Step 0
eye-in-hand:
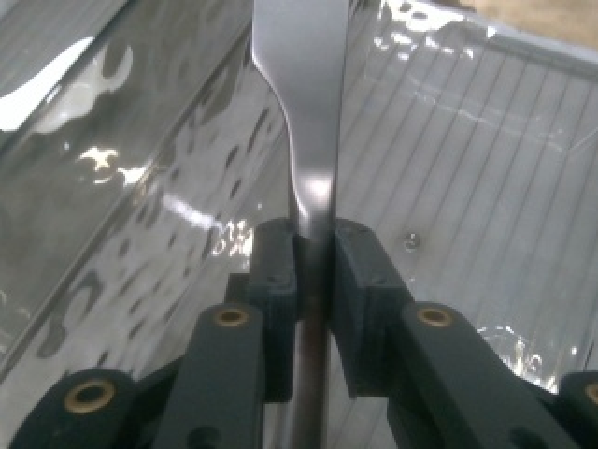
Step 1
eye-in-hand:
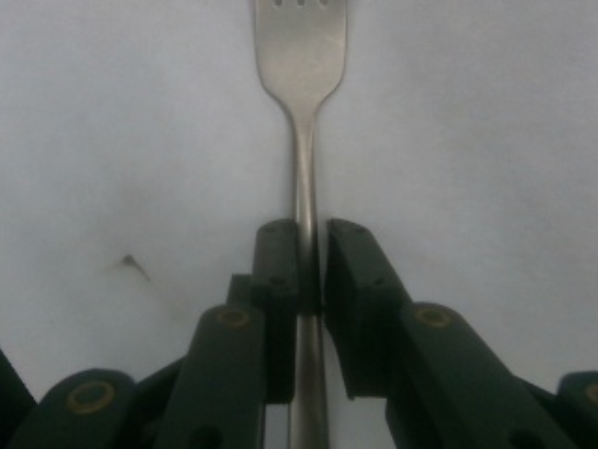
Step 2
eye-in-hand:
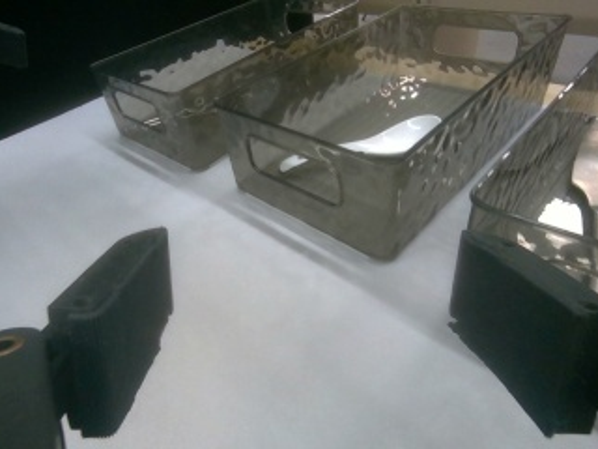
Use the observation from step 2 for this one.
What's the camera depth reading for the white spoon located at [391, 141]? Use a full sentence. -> The camera sees the white spoon located at [391, 141] at a depth of 336 mm.
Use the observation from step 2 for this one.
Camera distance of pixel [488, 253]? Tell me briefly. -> The z-distance from the camera to pixel [488, 253] is 86 mm.
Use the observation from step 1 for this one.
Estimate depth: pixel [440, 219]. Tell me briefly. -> The z-distance from the camera to pixel [440, 219] is 114 mm.
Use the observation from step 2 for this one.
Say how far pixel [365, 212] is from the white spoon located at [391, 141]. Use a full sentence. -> Pixel [365, 212] and the white spoon located at [391, 141] are 118 mm apart.
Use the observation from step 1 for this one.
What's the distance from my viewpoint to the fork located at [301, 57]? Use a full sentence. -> The distance from the camera to the fork located at [301, 57] is 92 mm.
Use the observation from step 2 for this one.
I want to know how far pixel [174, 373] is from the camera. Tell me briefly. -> The picture puts pixel [174, 373] at a depth of 216 mm.
